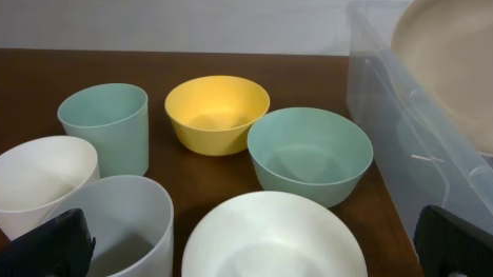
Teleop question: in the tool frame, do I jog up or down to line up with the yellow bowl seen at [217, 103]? down
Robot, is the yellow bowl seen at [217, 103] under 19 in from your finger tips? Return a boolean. true
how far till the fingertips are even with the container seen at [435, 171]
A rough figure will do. 12 cm
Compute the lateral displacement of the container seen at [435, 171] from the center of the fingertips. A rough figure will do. right: 12 cm
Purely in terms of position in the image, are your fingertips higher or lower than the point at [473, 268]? higher
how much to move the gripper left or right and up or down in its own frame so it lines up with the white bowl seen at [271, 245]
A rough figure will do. right: 1 cm / down: 15 cm
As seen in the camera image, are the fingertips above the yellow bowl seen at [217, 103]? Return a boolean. false
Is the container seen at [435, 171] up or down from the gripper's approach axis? down
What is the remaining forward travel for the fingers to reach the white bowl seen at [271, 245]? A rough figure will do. 13 cm
